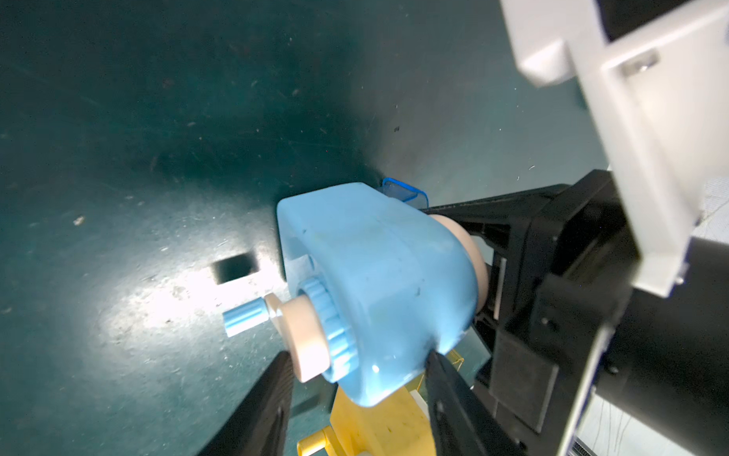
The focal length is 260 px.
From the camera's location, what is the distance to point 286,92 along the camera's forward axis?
108 mm

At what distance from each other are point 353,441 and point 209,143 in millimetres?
204

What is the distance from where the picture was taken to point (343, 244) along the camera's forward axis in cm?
9.1

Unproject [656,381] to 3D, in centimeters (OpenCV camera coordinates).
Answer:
(8.4, 4.1, 7.8)

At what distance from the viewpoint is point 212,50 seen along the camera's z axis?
3.54 inches

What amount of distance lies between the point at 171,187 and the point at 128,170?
0.01 meters

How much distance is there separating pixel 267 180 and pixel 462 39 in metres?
0.13

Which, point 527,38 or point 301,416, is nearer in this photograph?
point 527,38

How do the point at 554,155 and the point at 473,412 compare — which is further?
the point at 554,155

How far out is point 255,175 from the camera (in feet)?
0.38

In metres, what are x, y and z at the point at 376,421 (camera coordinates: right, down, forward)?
(0.008, 0.129, 0.193)

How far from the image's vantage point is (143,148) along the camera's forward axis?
91mm

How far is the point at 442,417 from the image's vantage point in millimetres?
83

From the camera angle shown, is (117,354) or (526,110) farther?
(526,110)

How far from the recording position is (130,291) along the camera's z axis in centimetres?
10.8

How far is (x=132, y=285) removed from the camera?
0.11 m

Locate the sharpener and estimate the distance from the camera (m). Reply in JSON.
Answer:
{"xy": [379, 284], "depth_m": 0.084}

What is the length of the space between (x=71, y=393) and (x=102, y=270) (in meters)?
0.06
